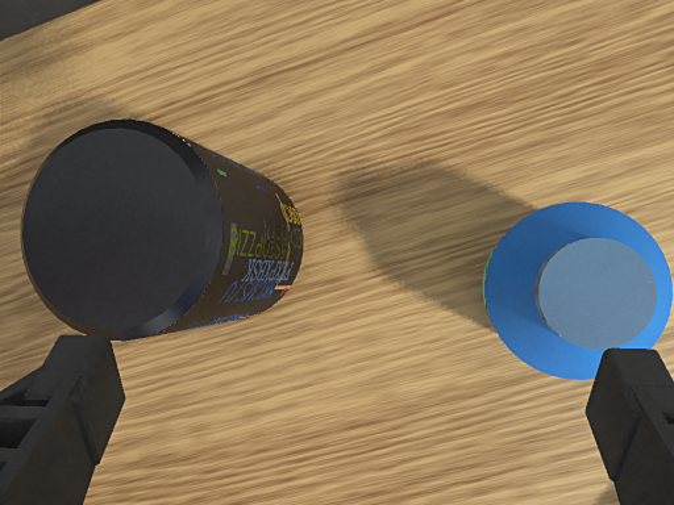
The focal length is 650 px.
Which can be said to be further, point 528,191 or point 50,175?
point 528,191

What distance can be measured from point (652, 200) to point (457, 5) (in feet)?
0.406

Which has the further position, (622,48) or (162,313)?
(622,48)

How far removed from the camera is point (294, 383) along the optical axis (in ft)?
1.023

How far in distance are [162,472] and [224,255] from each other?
0.534ft

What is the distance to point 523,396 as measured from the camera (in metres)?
0.290

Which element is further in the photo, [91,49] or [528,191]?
[91,49]

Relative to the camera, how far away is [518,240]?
0.208 meters

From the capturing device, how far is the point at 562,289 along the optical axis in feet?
0.579

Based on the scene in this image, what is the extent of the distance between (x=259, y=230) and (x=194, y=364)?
108mm

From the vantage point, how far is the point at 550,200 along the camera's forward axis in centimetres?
29.1

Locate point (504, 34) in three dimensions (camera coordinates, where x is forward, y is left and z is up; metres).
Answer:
(0.297, -0.076, 0.099)

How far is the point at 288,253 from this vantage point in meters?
0.285

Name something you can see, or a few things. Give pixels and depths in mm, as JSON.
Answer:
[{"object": "bottle", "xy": [577, 288], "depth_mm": 176}, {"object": "can", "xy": [154, 234], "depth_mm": 210}]

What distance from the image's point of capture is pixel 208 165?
214 mm

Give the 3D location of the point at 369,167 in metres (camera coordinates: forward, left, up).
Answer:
(0.308, -0.015, 0.040)

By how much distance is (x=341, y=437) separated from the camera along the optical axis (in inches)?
12.05

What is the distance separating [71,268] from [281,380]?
0.420 feet
